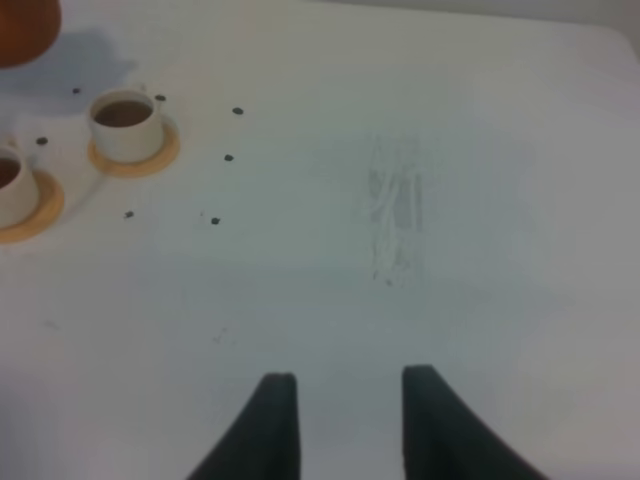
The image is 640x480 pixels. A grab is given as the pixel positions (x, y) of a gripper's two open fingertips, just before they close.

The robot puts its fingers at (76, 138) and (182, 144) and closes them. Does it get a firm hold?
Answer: Yes

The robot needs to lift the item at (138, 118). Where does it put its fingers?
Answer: [[80, 148], [178, 130]]

